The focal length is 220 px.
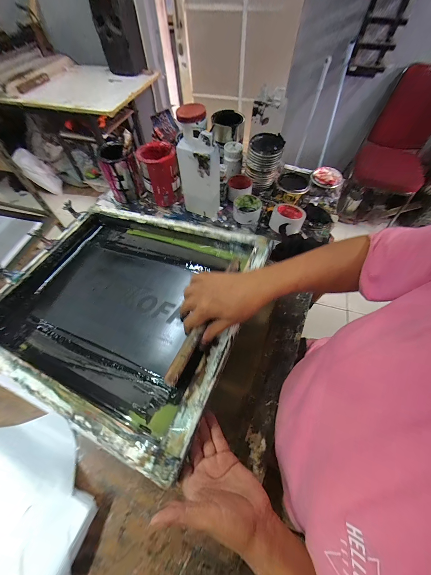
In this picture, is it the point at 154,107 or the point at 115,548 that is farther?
the point at 154,107

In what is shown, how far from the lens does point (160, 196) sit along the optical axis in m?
0.671

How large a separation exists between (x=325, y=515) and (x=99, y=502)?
1.214 feet

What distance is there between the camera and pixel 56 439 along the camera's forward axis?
0.403 m

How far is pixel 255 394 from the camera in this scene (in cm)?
44.1

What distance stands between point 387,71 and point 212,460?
2332 millimetres

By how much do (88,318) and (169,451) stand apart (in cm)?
32.8

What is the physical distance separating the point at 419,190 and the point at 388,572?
2.318 meters

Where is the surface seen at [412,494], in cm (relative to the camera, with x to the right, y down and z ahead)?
(14.8, 15.5, 16.1)

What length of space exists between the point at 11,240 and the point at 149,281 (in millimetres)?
1118

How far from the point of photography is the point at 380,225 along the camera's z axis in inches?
71.99

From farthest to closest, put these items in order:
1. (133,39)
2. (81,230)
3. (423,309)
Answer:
(133,39)
(81,230)
(423,309)

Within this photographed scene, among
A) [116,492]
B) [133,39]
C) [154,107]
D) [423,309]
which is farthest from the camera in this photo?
[154,107]

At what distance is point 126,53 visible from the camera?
1460 mm

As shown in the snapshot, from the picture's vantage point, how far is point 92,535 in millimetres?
341

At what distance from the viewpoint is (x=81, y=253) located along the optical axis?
0.628 metres

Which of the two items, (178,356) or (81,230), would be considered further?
(81,230)

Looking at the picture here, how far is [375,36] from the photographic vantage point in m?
1.248

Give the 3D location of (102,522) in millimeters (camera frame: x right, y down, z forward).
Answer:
(-184, 383, 351)

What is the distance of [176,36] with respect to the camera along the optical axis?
5.049ft

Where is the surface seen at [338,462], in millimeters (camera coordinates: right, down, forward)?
(123, 176, 216)

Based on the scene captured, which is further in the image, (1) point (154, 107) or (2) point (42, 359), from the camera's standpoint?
(1) point (154, 107)

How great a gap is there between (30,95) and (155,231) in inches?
68.17
